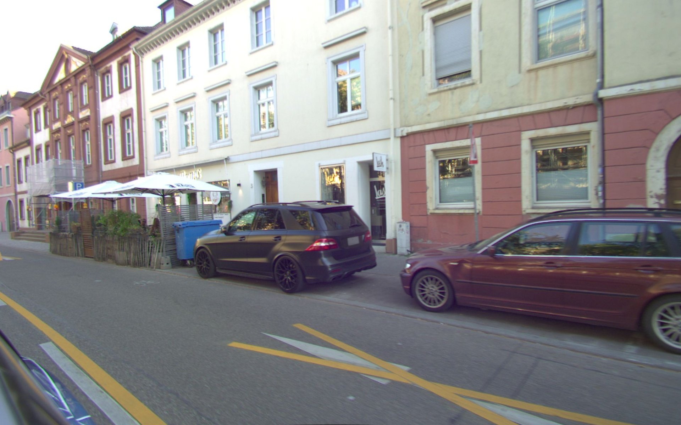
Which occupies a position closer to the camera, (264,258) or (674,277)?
(674,277)

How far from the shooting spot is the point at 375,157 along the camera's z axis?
422 inches

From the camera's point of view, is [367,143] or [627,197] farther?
[367,143]

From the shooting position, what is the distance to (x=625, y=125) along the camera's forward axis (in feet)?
22.9

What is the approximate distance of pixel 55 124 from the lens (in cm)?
2661

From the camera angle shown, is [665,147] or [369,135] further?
[369,135]

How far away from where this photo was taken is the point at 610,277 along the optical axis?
12.7 feet

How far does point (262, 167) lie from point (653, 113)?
1141 centimetres

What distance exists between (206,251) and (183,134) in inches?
438

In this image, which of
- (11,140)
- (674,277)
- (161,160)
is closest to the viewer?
(674,277)

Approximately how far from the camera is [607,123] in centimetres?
717

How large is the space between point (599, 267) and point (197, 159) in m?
15.9

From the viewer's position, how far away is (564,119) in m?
7.83

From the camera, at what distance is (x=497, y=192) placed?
8738mm

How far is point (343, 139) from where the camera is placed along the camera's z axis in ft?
37.9

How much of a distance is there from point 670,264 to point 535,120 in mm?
5352

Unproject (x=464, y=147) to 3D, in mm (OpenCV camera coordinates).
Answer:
(3451, -1657, 9477)

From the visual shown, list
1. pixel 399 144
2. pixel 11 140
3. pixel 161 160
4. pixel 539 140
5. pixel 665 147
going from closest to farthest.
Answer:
pixel 665 147
pixel 539 140
pixel 399 144
pixel 161 160
pixel 11 140

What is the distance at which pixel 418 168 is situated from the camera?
397 inches

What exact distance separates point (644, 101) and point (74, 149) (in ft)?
100

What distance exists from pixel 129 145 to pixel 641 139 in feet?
75.7

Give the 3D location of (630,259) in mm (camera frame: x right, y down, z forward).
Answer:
(3187, 502, 3814)

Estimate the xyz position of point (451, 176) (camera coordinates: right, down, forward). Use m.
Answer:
(3.78, -1.10, 11.50)
